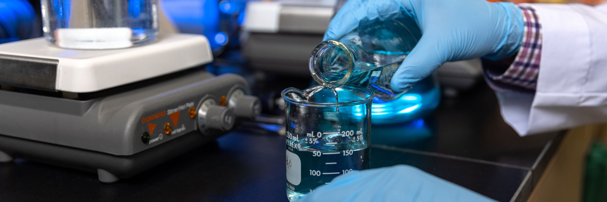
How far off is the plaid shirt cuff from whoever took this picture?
I'd say 24.3 in.
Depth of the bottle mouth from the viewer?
19.5 in.
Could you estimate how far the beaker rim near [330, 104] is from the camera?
About 17.3 in from the camera.
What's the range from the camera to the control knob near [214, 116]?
It's roughly 22.3 in from the lens.
